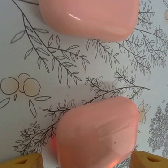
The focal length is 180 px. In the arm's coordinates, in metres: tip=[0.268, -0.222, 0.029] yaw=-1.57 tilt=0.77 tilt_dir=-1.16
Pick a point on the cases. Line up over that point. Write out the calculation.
Cases: pixel (96, 138)
Where the gripper would land: (86, 161)
Error right in the picture ≈ 0.005 m
Error up in the picture ≈ 0.012 m
Picture right, in the arm's axes = (cos(yaw), sin(yaw)) = (cos(-1.57), sin(-1.57)) = (0.001, -1.000)
Picture up, in the arm's axes = (-sin(yaw), cos(yaw)) = (1.000, 0.001)
Move = error right × picture right + error up × picture up = 0.005 × (0.001, -1.000) + 0.012 × (1.000, 0.001) = (0.012, -0.005) m
Goal = tip + move = (0.268, -0.222) + (0.012, -0.005) = (0.280, -0.227) m
Distance to move = √(0.012² + (-0.005)²) = 0.013 m
Lined up before the move (within 0.02 m)? 0.013 < 0.02, so yes
